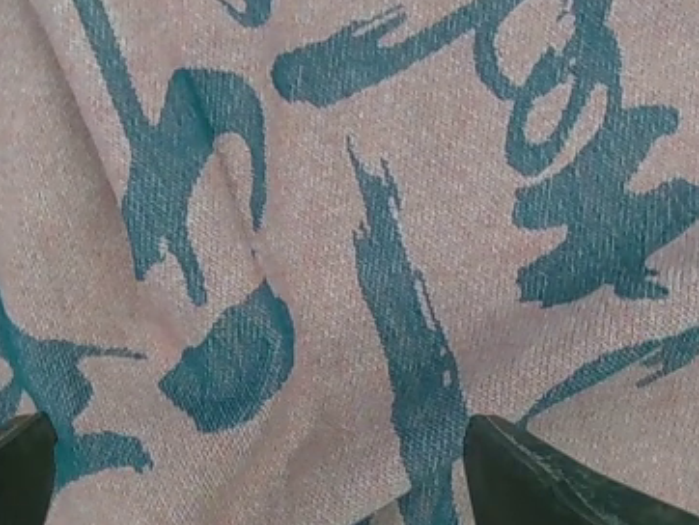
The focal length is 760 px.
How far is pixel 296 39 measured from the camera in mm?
295

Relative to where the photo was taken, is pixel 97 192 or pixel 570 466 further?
pixel 97 192

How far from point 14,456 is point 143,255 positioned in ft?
0.537

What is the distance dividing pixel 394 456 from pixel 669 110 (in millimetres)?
160

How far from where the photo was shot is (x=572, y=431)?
286 mm

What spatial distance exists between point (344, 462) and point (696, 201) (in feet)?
0.522

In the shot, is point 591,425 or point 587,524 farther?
point 591,425

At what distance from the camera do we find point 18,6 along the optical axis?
29.9 cm

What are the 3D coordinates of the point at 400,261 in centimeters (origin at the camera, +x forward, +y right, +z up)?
(28.9, 1.9, 0.0)

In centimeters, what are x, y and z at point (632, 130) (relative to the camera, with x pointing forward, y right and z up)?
(29.1, 10.3, 4.7)

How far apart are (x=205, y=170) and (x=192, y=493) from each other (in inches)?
4.73

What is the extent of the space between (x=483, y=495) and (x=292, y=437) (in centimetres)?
14.8

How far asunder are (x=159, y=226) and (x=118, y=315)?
1.53 inches

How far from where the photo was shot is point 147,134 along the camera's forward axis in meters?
0.287

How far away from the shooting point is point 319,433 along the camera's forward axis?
0.923ft

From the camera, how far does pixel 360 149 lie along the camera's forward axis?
11.52 inches

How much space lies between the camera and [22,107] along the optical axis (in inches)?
11.65

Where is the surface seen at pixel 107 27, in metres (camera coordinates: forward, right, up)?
(0.292, -0.093, 0.089)

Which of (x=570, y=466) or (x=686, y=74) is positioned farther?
(x=686, y=74)

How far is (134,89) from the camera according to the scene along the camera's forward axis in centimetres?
29.0

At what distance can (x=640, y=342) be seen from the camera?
0.870 feet
